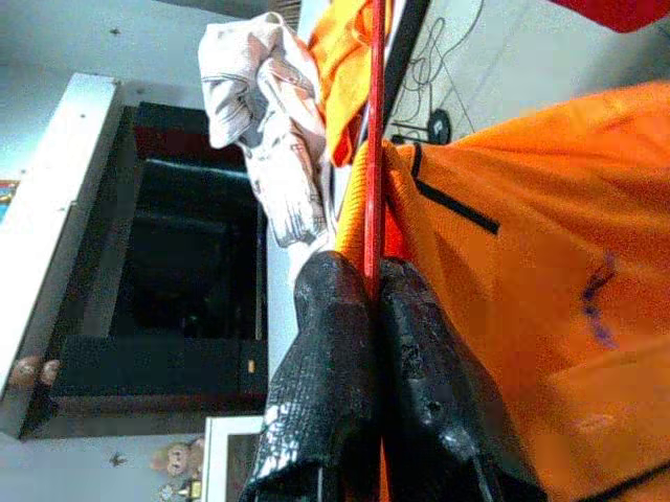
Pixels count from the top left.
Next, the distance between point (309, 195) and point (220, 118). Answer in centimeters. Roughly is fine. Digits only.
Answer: 21
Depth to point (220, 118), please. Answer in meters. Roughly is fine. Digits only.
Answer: 0.63
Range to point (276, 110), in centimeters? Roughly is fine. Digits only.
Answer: 59
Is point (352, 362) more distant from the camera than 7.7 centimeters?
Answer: No.
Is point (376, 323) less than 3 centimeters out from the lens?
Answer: No.
